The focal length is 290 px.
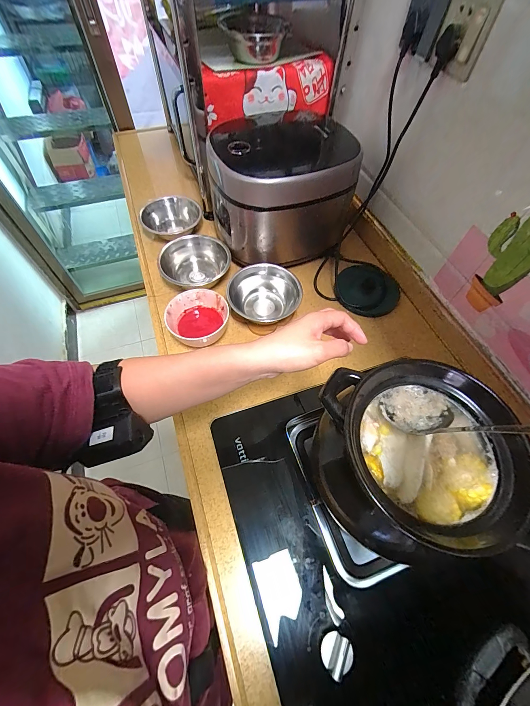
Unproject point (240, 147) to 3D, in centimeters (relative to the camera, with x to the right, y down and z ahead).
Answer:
(-4.6, -39.6, 56.9)

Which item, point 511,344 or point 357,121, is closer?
point 511,344

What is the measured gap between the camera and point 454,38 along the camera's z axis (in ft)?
1.44

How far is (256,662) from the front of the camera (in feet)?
1.18

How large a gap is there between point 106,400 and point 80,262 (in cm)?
162.0

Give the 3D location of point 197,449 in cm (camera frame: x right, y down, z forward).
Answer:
(-11.1, 15.7, 48.2)

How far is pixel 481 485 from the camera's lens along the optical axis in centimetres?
29.7

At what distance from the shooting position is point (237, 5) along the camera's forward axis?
567 mm

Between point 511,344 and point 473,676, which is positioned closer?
point 473,676

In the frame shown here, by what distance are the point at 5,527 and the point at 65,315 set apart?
5.509 feet

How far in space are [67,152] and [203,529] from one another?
8.248 feet

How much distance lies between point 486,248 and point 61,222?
7.297 feet

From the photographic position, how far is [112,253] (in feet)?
5.36

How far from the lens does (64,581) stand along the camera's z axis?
0.17 meters

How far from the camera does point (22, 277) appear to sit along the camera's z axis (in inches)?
47.12

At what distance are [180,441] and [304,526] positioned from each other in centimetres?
23.0

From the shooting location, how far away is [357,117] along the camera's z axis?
2.387 feet

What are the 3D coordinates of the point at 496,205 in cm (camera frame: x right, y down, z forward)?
(36.4, -23.2, 46.4)

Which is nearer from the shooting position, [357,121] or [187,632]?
[187,632]

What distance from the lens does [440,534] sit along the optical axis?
0.876 ft

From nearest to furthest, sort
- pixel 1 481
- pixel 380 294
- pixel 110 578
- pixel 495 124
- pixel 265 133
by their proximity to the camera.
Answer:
pixel 1 481
pixel 110 578
pixel 495 124
pixel 380 294
pixel 265 133

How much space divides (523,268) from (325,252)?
15.06 inches

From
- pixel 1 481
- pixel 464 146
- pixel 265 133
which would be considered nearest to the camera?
pixel 1 481
